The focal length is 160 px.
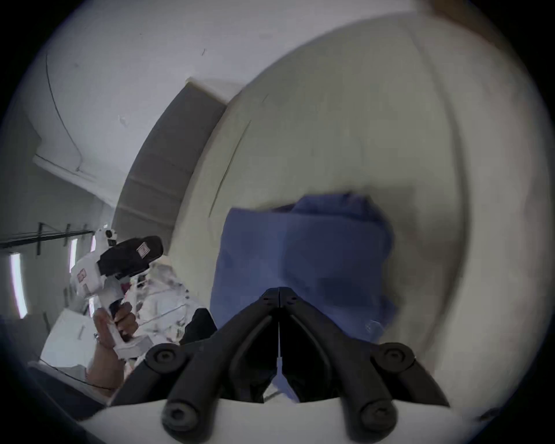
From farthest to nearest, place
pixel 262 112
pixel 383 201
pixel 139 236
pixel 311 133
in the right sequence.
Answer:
pixel 139 236 > pixel 262 112 > pixel 311 133 > pixel 383 201

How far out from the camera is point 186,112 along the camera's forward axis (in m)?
0.762

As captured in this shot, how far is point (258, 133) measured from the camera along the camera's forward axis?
380 mm

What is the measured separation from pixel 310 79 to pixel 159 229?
35.65 inches

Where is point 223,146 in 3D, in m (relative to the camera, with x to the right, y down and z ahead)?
(-0.211, -0.291, 0.570)

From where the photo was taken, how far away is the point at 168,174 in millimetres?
737

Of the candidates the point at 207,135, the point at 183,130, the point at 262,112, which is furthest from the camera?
the point at 207,135

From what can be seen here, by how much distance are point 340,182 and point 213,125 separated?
1.044 meters

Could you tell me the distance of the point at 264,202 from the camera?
27.0 centimetres

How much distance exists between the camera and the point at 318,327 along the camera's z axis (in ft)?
0.207

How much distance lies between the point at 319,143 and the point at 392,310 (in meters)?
0.227

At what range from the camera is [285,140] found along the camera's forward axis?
28.4 cm

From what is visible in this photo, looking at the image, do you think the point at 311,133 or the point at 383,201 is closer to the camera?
the point at 383,201

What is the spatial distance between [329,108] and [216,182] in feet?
1.261

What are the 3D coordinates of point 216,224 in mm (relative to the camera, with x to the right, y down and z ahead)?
(-148, 6, 382)

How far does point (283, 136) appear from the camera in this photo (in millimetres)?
294

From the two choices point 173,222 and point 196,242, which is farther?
point 173,222

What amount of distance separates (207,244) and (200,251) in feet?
0.157

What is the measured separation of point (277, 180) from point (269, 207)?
0.046 metres

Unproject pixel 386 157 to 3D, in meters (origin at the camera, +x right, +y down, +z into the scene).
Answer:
(0.118, -0.070, 0.144)

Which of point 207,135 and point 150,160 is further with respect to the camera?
point 207,135

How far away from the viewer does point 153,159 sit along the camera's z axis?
0.671 meters

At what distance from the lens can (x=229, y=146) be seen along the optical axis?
0.515 meters
